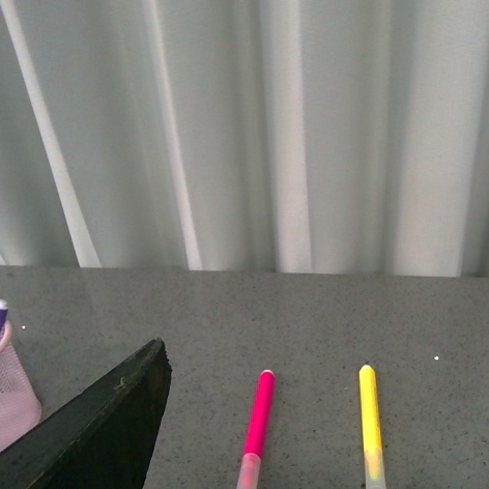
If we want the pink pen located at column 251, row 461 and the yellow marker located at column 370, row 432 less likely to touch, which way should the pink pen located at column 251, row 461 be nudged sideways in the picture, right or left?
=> left
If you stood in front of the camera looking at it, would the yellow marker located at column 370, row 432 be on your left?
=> yes
